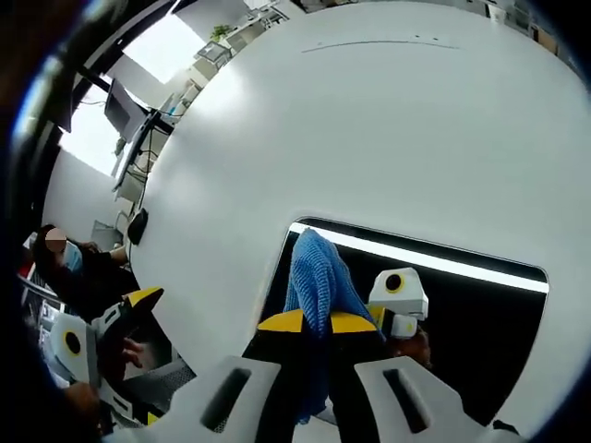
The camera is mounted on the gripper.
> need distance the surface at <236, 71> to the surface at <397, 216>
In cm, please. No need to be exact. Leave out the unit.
60
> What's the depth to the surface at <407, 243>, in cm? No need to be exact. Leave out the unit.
12
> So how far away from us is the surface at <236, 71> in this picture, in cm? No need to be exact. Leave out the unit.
42
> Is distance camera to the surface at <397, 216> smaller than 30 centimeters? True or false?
true
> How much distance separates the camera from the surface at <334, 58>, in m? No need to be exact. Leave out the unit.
0.23
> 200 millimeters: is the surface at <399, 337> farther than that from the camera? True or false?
false
